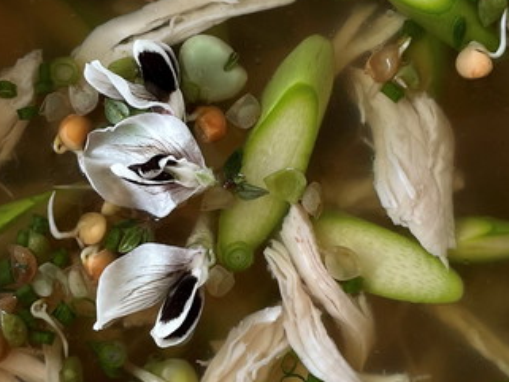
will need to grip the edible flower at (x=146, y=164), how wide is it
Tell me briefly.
18 mm, roughly.

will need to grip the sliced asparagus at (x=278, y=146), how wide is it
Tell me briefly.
12 mm, roughly.

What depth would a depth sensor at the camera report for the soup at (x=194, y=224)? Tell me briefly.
About 344 mm from the camera.

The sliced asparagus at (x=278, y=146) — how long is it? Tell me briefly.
About 46 mm, I think.

